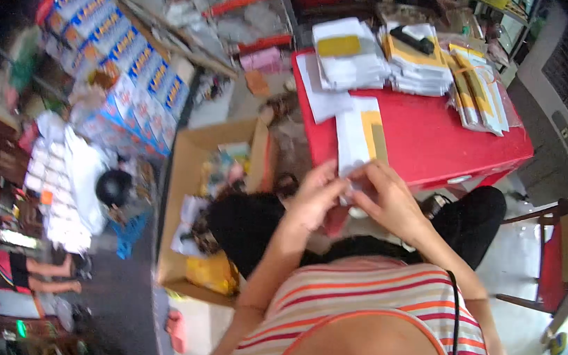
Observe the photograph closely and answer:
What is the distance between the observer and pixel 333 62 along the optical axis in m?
0.404

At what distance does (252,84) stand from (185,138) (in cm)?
51.4

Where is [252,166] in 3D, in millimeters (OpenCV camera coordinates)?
(-113, -41, 763)

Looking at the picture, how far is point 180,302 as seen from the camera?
92.3 centimetres

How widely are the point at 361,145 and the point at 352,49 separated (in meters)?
0.220

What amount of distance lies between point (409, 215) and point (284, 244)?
7.53 inches

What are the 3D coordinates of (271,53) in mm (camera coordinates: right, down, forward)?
(-85, -790, 1200)

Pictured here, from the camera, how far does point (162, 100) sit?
3.195 ft

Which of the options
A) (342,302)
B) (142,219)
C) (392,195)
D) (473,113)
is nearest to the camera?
(342,302)

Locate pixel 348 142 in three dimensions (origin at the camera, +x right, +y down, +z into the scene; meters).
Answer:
(0.118, -0.066, 0.379)

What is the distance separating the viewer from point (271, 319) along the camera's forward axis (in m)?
0.208

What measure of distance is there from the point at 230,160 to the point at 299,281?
855 mm

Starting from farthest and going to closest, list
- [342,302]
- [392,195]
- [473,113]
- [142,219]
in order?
[142,219] → [473,113] → [392,195] → [342,302]

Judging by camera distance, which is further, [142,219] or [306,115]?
[142,219]

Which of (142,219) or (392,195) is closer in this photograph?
(392,195)

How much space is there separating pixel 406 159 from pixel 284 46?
116.8 centimetres

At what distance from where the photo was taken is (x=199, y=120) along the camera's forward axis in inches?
48.18

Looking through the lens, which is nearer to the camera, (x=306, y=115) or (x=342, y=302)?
(x=342, y=302)

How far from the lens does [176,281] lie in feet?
2.842

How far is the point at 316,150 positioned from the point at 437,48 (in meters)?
0.407

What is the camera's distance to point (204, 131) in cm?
118.2

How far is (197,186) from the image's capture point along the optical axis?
3.513ft

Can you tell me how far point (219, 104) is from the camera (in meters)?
1.218
